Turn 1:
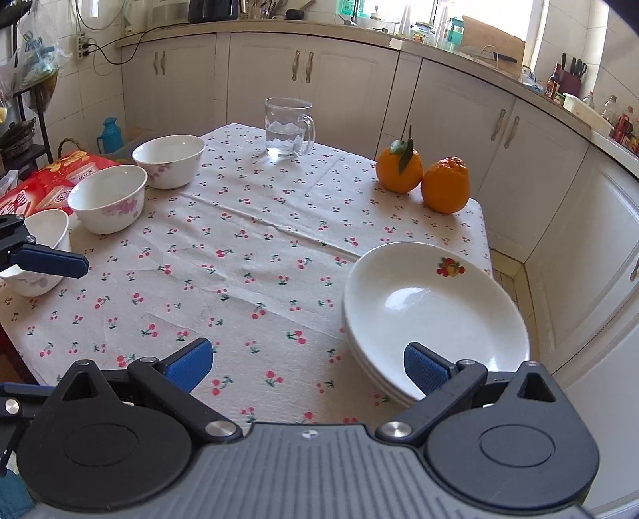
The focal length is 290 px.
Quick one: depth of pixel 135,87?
129.9 cm
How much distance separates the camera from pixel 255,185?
41.0 cm
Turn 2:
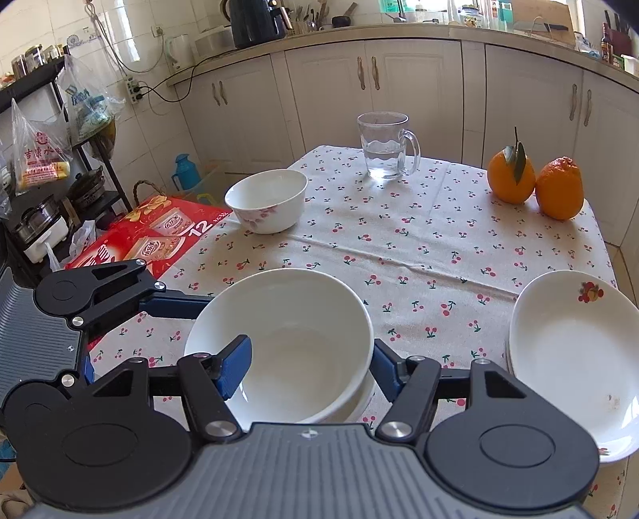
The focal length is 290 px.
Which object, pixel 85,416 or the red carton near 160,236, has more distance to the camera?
the red carton near 160,236
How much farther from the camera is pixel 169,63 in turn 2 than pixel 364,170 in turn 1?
81.3 cm
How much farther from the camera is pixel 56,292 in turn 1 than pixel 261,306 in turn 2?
5.8 cm
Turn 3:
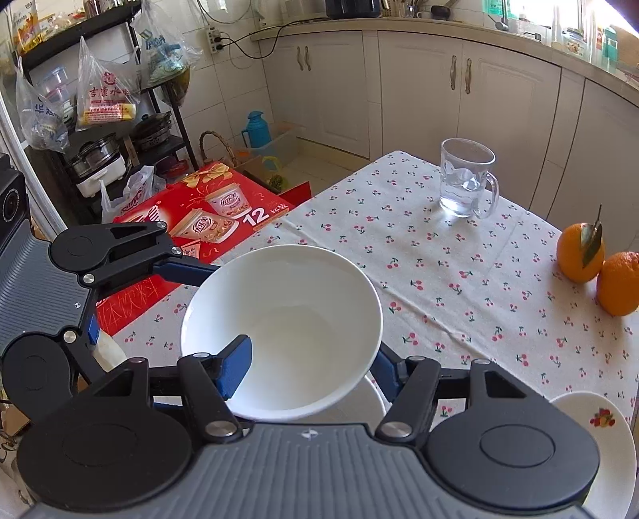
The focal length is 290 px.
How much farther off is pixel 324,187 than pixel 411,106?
45.7 cm
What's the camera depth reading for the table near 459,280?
32.1 cm
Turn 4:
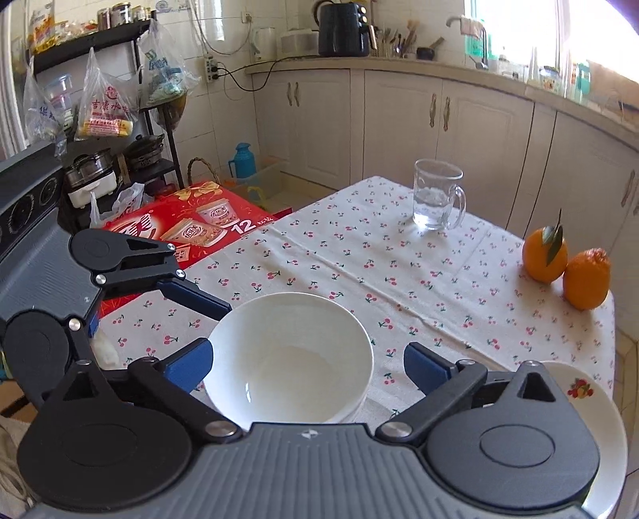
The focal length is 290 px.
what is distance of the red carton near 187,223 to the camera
55.1 cm
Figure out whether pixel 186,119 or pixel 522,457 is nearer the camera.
pixel 522,457
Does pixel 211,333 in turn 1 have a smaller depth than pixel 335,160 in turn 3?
yep
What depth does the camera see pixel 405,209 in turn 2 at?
37.9 cm
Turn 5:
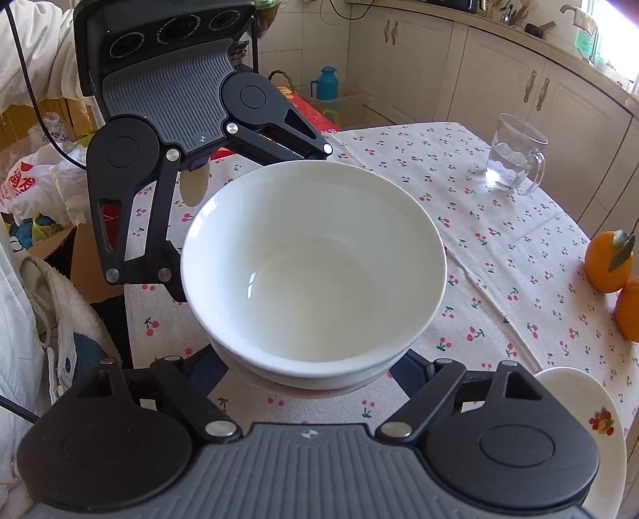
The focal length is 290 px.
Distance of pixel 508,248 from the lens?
28.2 cm
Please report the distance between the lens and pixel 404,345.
8.5 cm
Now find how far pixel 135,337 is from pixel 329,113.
140.3 cm
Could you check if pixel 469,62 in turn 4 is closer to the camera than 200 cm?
yep
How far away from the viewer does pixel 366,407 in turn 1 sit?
21.0 cm
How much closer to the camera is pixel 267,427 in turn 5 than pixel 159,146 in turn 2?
146.8 cm
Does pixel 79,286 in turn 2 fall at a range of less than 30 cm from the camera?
yep
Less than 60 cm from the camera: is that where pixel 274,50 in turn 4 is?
nope
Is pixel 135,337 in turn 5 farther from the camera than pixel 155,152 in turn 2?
nope
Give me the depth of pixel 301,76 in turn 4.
132.6 cm
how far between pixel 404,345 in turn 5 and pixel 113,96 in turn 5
17.8 cm
